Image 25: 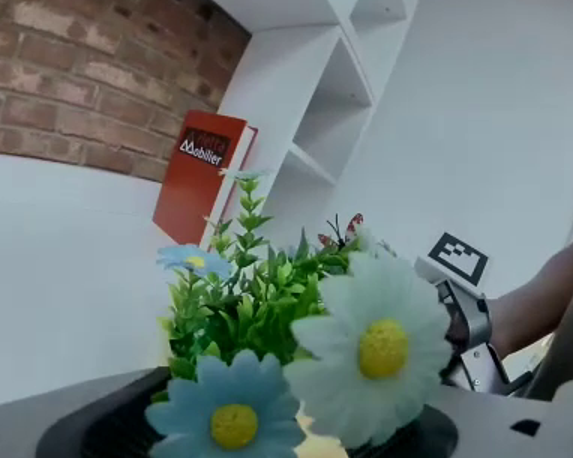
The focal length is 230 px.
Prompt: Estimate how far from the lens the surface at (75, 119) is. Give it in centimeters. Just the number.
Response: 32.2

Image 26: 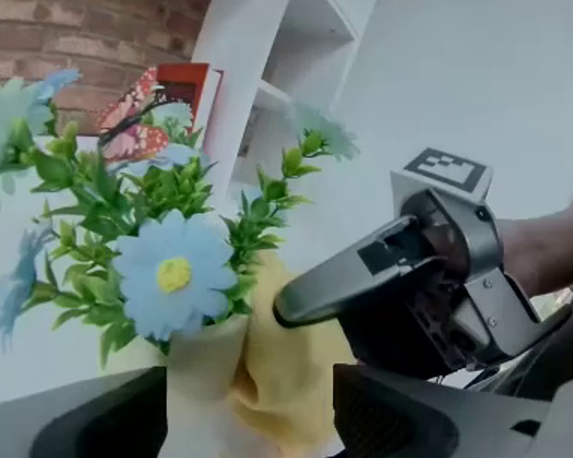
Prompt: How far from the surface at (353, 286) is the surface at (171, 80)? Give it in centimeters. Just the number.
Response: 46.2

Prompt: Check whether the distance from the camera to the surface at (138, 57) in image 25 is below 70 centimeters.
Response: yep

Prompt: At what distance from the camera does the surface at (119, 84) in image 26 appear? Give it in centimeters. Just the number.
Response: 40.4

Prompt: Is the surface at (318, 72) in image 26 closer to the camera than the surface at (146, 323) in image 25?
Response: nope

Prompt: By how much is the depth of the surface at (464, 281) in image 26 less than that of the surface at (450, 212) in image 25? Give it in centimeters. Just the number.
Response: 38.6

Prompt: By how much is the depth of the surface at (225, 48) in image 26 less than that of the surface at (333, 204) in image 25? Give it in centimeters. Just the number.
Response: 26.0

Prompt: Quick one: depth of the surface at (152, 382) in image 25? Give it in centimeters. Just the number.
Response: 8.0

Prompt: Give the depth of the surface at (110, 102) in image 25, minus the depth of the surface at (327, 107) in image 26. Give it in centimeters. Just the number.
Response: -21.1

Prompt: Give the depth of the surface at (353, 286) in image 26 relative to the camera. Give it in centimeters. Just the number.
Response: 12.3

